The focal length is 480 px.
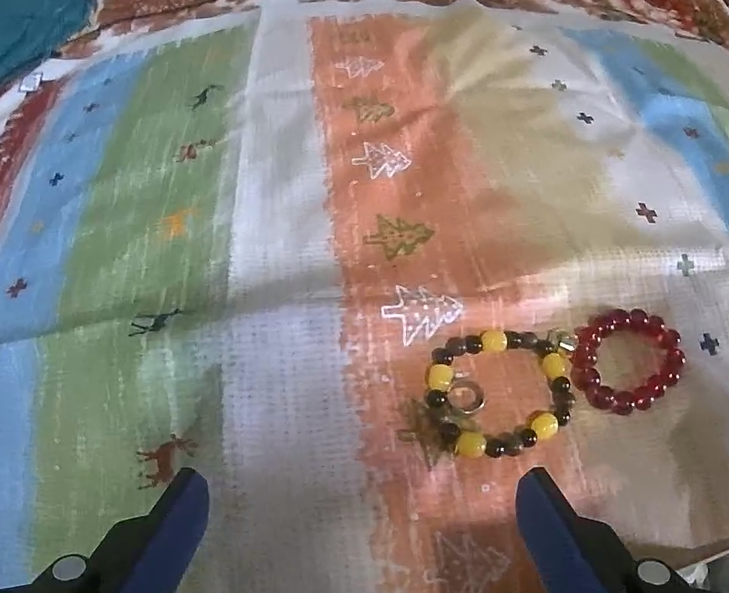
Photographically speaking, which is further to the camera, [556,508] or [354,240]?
[354,240]

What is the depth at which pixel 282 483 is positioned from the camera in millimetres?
202

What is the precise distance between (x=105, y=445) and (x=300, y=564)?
119 millimetres

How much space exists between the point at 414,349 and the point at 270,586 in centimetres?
13.7

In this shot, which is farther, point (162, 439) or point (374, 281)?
point (374, 281)

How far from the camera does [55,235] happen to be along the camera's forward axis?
0.299 metres

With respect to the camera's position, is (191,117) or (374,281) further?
(191,117)

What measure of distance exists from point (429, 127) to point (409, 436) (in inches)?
9.48

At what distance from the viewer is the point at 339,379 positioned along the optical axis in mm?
234

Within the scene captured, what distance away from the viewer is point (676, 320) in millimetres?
256

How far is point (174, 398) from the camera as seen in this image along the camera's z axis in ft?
0.737

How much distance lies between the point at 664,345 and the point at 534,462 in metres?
0.116

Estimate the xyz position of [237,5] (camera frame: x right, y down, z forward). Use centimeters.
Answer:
(-15.7, -37.4, 50.6)

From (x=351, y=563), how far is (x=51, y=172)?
0.391 metres

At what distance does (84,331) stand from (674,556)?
1.161 ft

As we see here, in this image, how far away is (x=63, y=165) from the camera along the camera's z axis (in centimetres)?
34.7

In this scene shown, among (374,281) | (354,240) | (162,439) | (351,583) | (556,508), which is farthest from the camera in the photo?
(354,240)

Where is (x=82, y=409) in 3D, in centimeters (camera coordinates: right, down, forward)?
(-15.6, 5.8, 22.2)

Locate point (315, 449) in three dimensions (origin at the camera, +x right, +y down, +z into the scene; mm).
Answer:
(-23, 71, 213)

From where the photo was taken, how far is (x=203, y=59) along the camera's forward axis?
1.397ft

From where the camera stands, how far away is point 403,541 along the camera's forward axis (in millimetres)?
188

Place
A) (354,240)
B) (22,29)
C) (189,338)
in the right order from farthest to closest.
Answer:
(22,29) → (354,240) → (189,338)

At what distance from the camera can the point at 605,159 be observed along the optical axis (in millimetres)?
335
